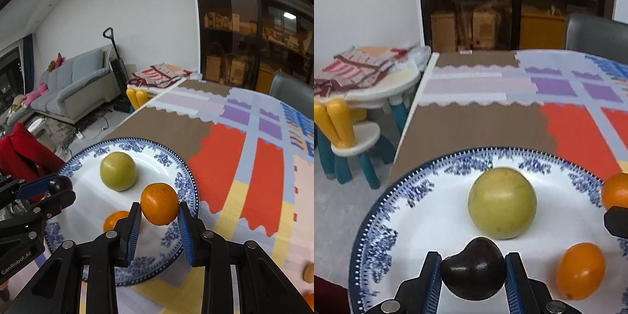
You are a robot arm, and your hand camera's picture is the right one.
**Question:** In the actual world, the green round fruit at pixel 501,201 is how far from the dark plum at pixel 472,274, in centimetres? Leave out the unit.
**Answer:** 6.5

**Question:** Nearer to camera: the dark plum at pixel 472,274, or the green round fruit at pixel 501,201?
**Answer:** dark plum

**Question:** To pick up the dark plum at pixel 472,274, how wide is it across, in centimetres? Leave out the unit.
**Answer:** 2.8

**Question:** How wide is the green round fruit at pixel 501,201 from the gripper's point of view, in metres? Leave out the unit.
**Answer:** 0.047

